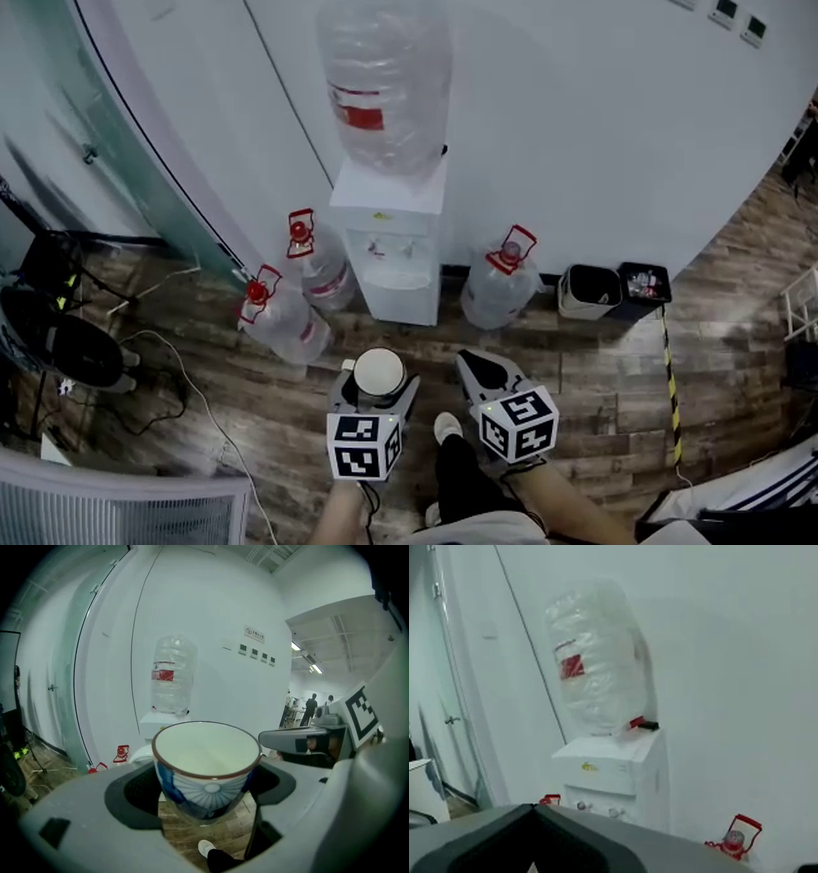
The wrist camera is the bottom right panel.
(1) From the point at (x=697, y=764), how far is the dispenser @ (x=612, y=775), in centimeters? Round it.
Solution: 36 centimeters
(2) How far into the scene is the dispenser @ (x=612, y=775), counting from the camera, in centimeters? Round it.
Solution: 53 centimeters
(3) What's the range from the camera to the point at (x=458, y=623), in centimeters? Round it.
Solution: 70 centimeters
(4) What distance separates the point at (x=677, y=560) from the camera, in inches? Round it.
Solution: 23 inches
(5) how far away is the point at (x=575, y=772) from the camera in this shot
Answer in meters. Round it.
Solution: 0.58 meters
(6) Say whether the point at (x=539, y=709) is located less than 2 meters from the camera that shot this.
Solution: Yes
